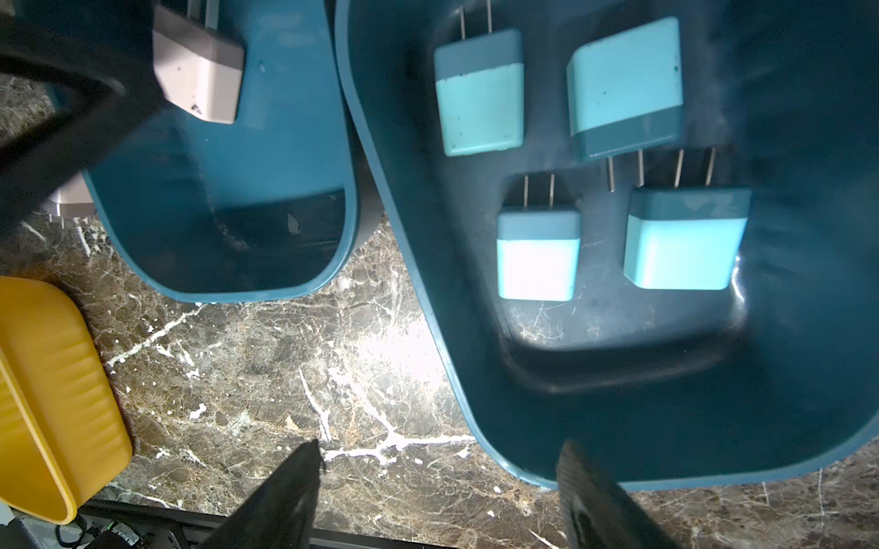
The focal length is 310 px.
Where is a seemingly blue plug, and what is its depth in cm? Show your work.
Position in the image: (538, 231)
Edge pixels: (497, 235), (580, 238)
Size in the image = √((580 − 497)² + (238 − 235)²) = 83 px
Actual size ≈ 4.1 cm
Distance from the camera = focal length × actual size ÷ size in the image = 310 × 4.1 ÷ 83 = 15.3 cm
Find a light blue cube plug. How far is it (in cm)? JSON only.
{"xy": [624, 71], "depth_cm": 13.2}
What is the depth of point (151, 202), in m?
0.20
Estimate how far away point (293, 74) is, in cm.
19.3
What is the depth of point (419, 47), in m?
0.17
